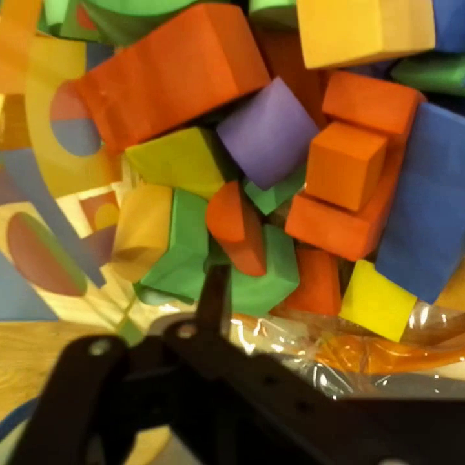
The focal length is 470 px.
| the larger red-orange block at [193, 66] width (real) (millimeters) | 37 |
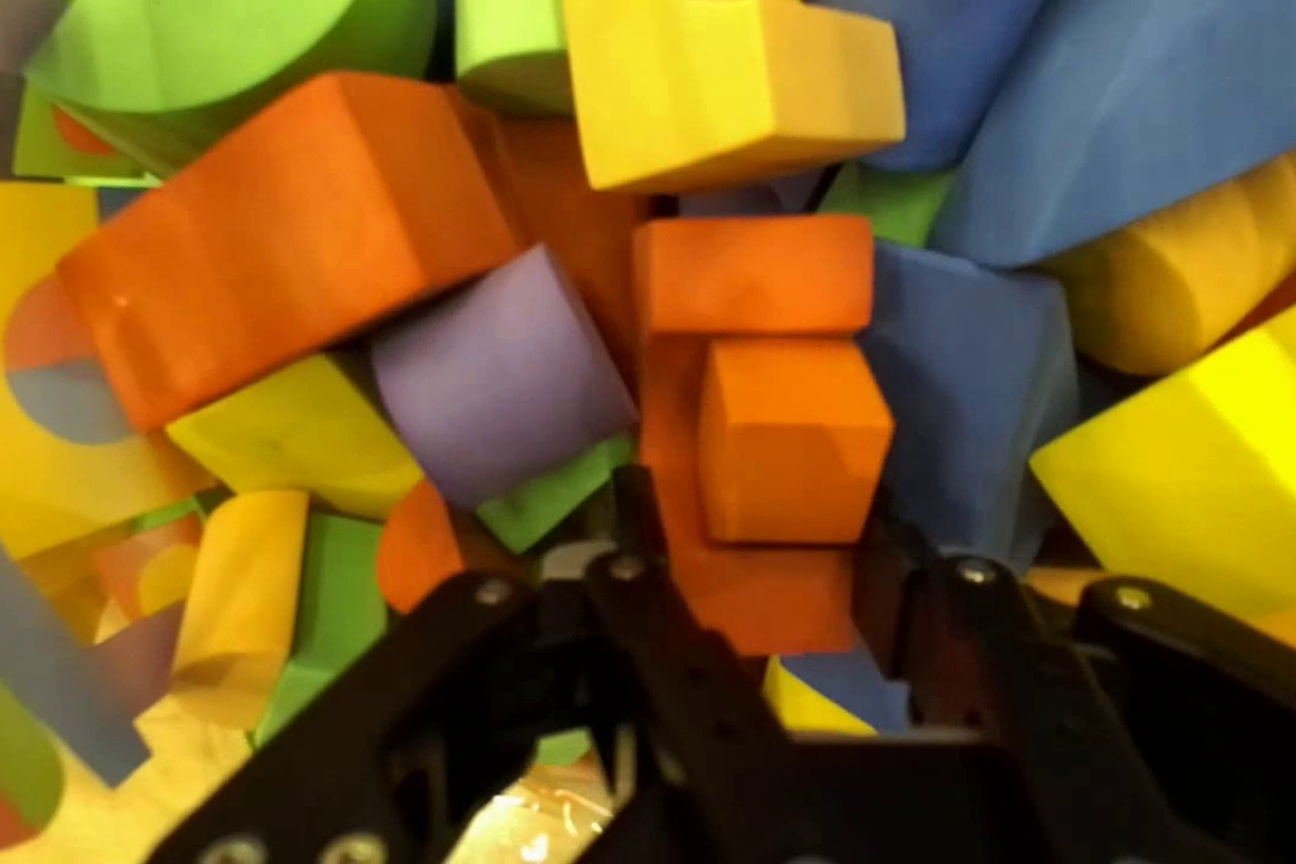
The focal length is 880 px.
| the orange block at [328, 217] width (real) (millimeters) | 37 |
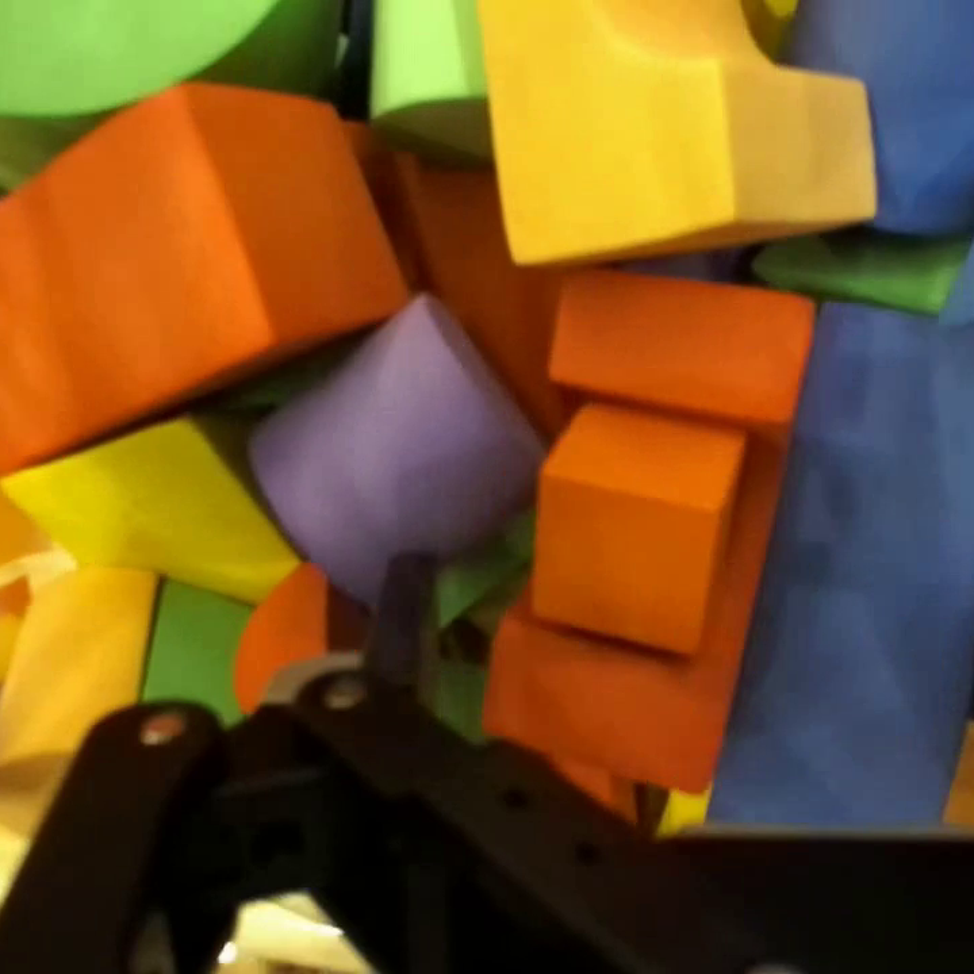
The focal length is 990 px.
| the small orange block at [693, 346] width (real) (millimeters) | 18 |
